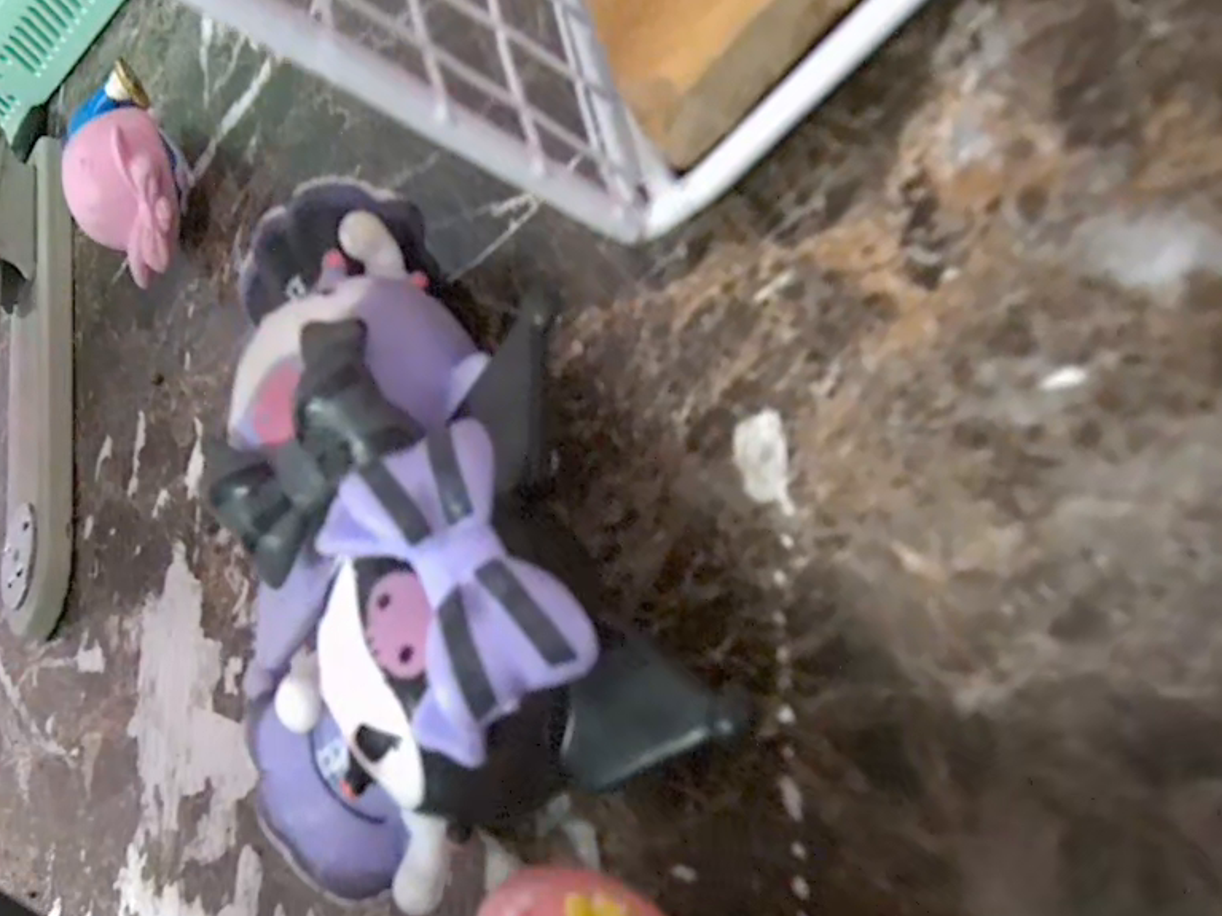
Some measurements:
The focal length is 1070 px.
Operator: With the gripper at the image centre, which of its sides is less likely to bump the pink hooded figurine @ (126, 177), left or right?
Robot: right
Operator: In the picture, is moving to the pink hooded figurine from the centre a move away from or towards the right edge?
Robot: away from
